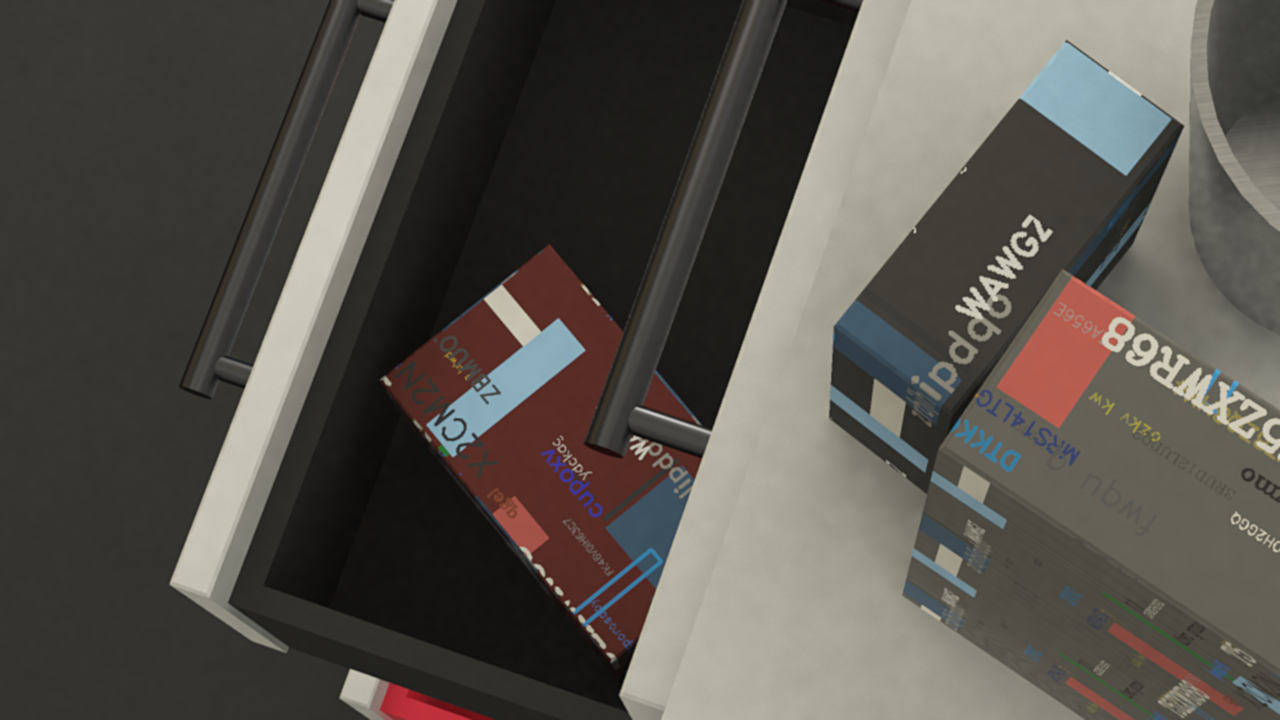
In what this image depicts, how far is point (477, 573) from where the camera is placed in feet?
3.050

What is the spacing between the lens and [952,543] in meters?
0.537

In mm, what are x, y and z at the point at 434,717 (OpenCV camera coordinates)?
(-79, 137, 1108)

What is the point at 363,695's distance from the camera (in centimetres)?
108.7

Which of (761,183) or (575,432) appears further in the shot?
(761,183)

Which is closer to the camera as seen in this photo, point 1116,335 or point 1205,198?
point 1116,335

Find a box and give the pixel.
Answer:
[996, 256]

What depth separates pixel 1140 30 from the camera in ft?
2.166

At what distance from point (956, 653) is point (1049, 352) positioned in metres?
0.173

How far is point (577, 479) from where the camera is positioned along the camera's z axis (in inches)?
33.93

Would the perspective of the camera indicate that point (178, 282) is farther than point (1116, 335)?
Yes

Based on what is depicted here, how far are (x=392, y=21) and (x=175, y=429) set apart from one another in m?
0.459

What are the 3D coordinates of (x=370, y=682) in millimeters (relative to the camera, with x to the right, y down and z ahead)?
(-102, 122, 1088)

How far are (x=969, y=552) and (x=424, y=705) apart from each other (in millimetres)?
600

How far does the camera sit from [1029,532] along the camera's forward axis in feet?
1.584

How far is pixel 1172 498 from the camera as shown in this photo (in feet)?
1.524

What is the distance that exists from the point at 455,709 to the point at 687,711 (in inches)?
23.21

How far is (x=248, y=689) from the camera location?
1233 millimetres
